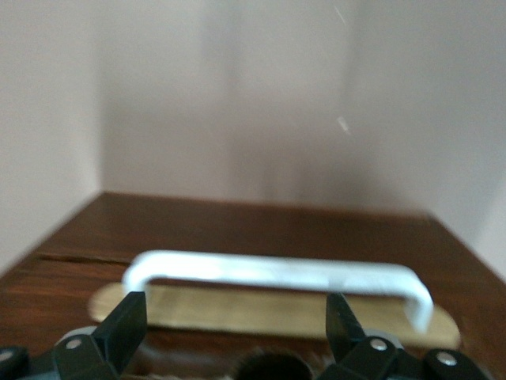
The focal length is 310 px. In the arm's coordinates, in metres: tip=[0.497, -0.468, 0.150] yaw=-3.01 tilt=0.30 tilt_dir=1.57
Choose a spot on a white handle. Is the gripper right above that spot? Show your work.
White handle: pixel (277, 271)
Where the gripper would land: (251, 193)
Error right in the picture ~ 0.022 m
Error up in the picture ~ 0.022 m (measured parallel to the ground, though from here the point appears below the landing spot)
Picture right, in the arm's axes = (cos(yaw), sin(yaw)) = (cos(-3.01), sin(-3.01)) = (-0.991, -0.131)
Picture up, in the arm's axes = (-sin(yaw), cos(yaw)) = (0.131, -0.991)
Move = error right * picture right + error up * picture up = 0.022 * (-0.991, -0.131) + 0.022 * (0.131, -0.991) = (-0.019, -0.025) m
Goal = tip + move = (0.497, -0.468) + (-0.019, -0.025) = (0.478, -0.493) m
Distance to move = sqrt((-0.019)**2 + (-0.025)**2) = 0.031 m
Lined up (within 0.02 m)? 0.031 >= 0.02, so no
